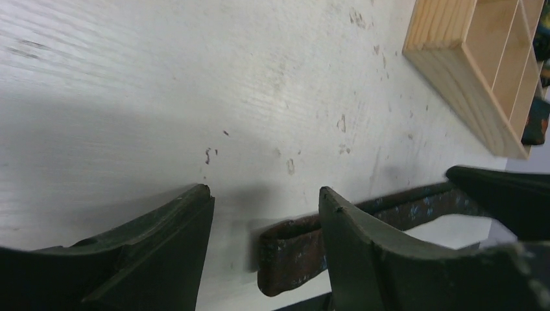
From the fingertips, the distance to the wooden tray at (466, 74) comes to twenty-four centimetres.
